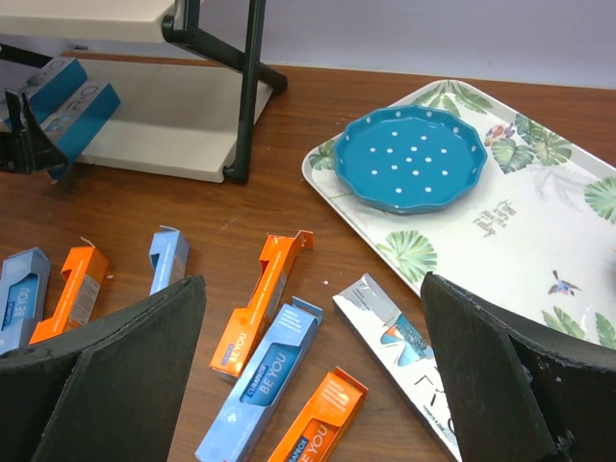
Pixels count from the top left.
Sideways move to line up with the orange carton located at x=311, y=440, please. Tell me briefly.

About 2 mm to the left, I think.

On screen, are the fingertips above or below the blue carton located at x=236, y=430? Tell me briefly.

The fingertips appear above the blue carton located at x=236, y=430 in the photo.

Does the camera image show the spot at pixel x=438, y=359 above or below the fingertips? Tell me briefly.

The spot at pixel x=438, y=359 appears below the fingertips in the camera image.

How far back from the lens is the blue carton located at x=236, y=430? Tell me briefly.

Roughly 329 mm from the viewpoint.

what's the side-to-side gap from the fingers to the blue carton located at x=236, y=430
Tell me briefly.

About 68 mm to the left, I think.

